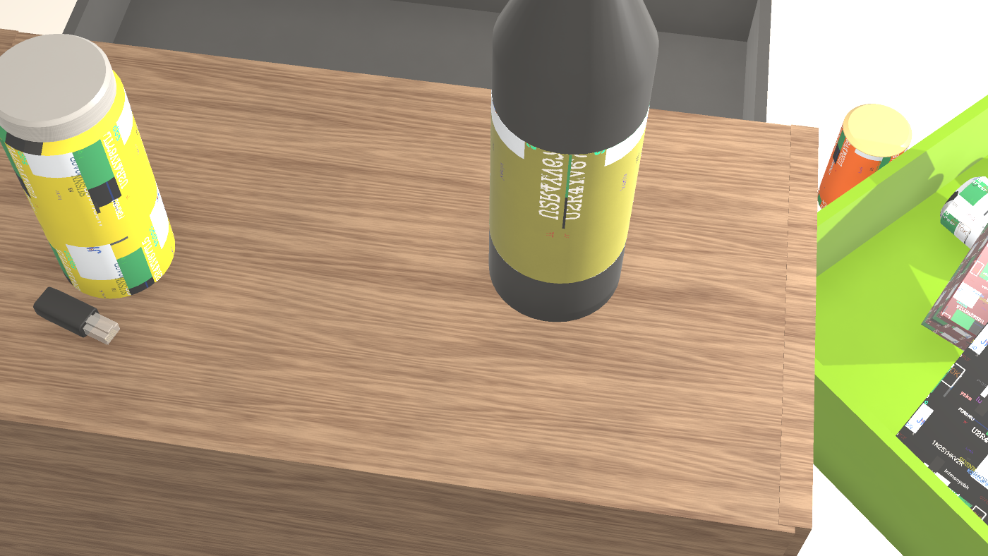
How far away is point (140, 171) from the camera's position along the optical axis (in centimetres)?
67.2

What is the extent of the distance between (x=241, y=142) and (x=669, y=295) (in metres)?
0.276

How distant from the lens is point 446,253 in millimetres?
754

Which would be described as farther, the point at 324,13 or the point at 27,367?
the point at 324,13

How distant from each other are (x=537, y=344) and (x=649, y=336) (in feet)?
0.206

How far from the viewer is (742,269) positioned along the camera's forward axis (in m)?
0.750

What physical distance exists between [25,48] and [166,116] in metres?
0.178

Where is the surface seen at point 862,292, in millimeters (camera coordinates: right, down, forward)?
(365, 14, 1292)

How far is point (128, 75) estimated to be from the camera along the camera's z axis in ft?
2.707

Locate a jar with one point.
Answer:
(83, 165)

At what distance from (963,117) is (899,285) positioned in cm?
17.4

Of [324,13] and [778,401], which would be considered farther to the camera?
[324,13]

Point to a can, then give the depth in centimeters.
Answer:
(863, 148), 124.2 centimeters

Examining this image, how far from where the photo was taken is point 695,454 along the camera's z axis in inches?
27.01

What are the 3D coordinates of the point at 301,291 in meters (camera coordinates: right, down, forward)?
(-0.109, 0.008, 0.738)

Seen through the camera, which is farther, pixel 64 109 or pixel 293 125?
pixel 293 125

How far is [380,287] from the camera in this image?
741 mm

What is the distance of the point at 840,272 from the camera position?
1305 mm

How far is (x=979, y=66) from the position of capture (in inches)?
57.56
